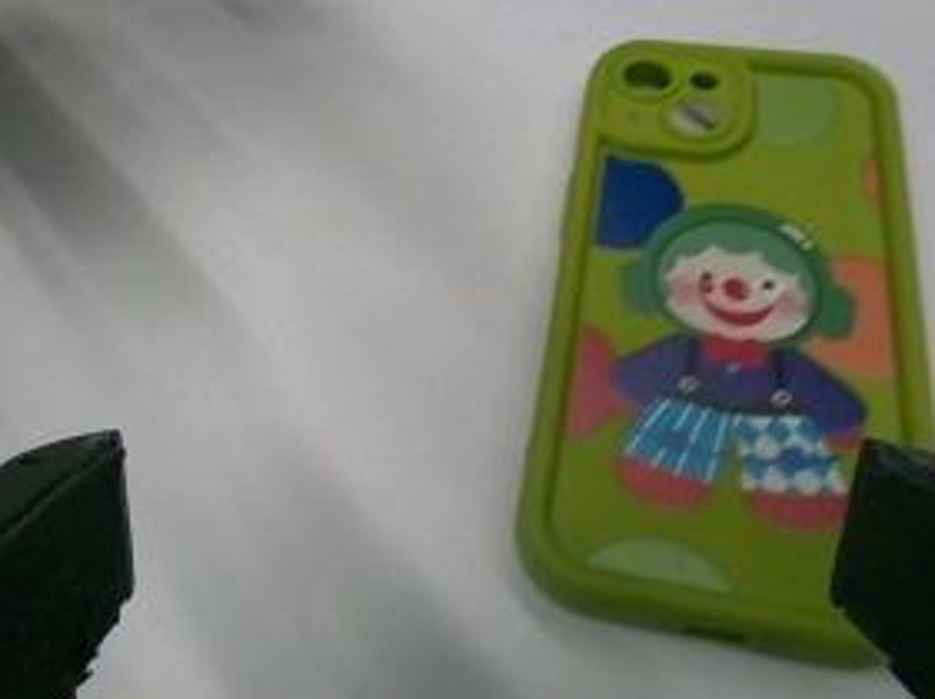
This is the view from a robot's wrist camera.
[request] need width of the green case
[reply] Close to 7.4 cm.
[request] Report the depth value at the green case.
[reply] I'd estimate 15.0 cm.
